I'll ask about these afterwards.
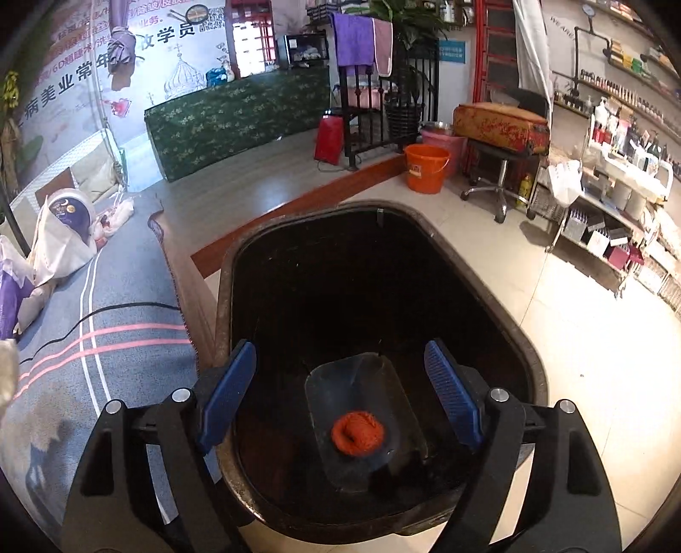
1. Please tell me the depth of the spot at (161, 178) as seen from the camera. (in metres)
2.031 m
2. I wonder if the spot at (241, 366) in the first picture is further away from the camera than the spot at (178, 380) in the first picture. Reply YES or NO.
NO
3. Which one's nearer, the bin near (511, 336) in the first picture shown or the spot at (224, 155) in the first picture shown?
the bin near (511, 336) in the first picture shown
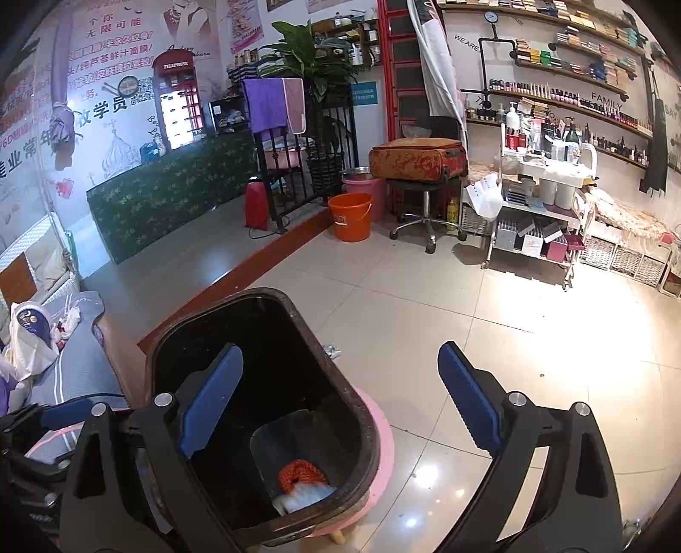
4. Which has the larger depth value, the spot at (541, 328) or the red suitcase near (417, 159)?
the red suitcase near (417, 159)
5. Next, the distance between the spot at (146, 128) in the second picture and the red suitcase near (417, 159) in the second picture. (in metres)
2.659 m
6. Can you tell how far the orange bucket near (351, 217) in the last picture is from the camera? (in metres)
1.601 m
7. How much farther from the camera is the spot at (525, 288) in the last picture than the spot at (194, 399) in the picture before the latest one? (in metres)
1.049 m
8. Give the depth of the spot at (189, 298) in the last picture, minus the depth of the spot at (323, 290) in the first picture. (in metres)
0.808 m
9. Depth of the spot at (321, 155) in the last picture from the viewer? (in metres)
1.860 m
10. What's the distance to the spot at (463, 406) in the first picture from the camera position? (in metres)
0.070 m
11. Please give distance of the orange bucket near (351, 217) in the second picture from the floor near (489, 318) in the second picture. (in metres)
1.001 m
